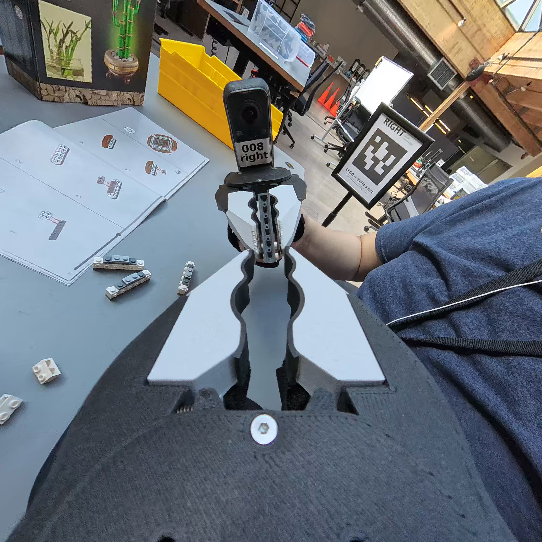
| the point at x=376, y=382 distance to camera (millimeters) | 63 |
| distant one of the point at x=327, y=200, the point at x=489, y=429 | point at x=327, y=200 |
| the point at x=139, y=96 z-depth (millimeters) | 467 |
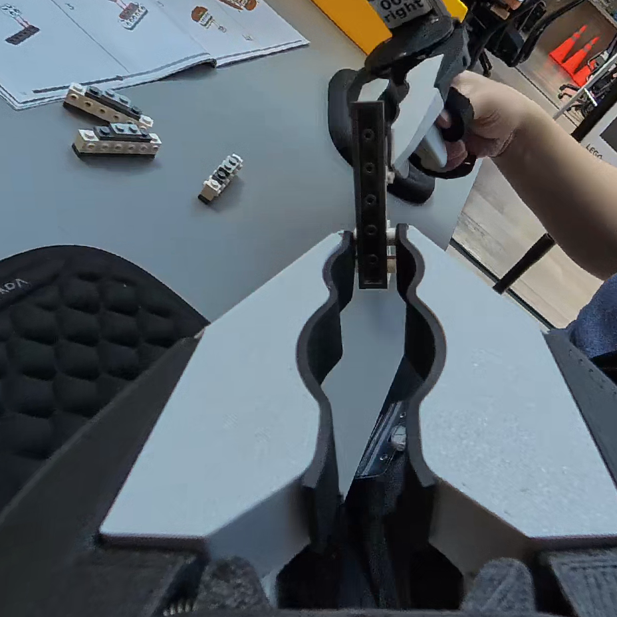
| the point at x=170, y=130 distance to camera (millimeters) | 378 |
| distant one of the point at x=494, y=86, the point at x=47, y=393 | point at x=494, y=86 |
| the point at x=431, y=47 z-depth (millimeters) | 361 |
